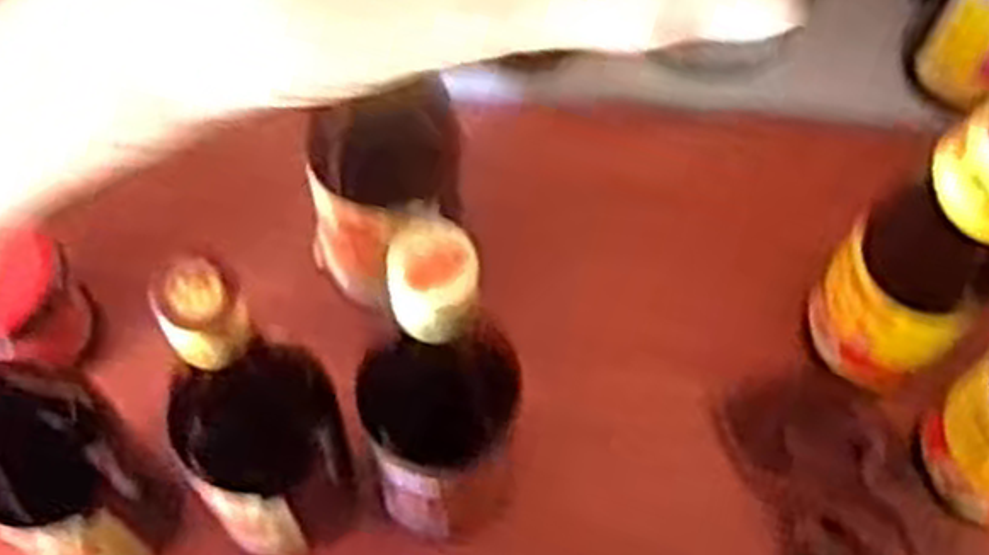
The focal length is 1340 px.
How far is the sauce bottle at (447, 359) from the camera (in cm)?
55.0
